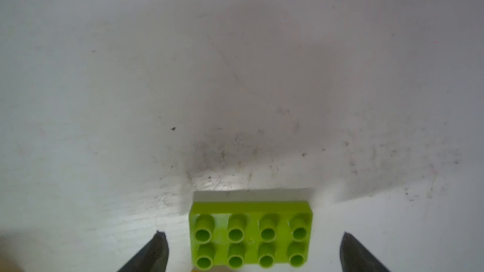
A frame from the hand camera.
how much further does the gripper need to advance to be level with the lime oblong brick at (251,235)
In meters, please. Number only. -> 0.008
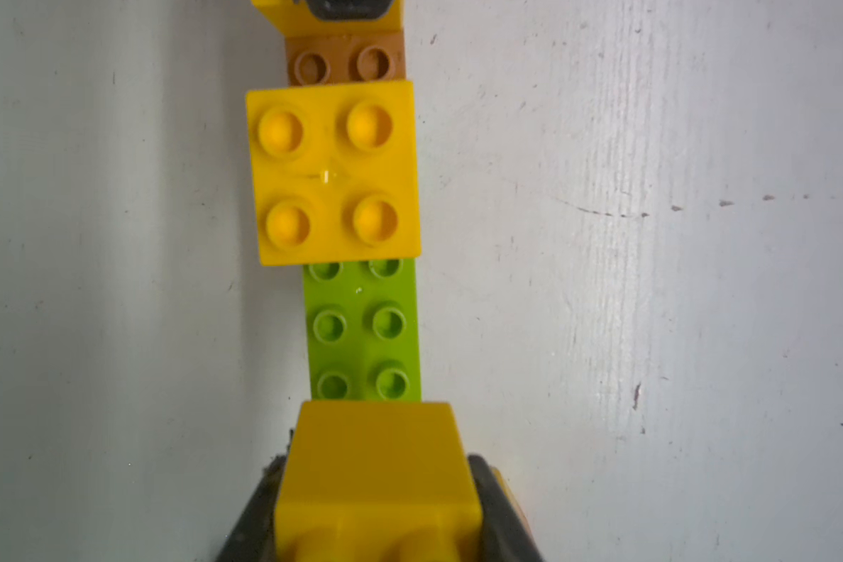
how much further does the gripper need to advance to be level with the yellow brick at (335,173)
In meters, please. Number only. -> 0.029
